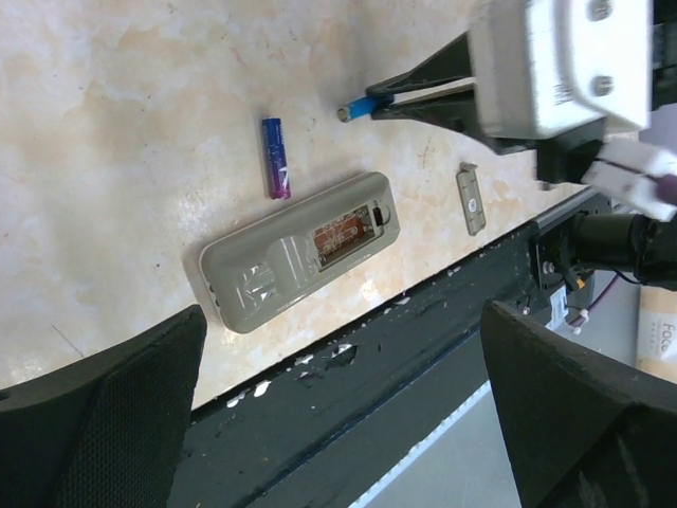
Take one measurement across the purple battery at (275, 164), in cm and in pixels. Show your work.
True size: about 4.4 cm
Opposite edges: (269, 117), (281, 199)
Size in pixels = sqrt((281 - 269)^2 + (199 - 117)^2) = 83 px
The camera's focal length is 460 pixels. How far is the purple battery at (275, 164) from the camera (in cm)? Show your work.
Distance = focal length * true size / size in pixels = 460 * 4.4 / 83 = 24.4 cm
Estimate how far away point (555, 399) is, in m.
0.097
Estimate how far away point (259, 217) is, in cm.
25.1
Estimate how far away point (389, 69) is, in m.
0.308
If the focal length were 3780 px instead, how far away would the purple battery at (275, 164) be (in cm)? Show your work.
Distance = focal length * true size / size in pixels = 3780 * 4.4 / 83 = 200.4 cm
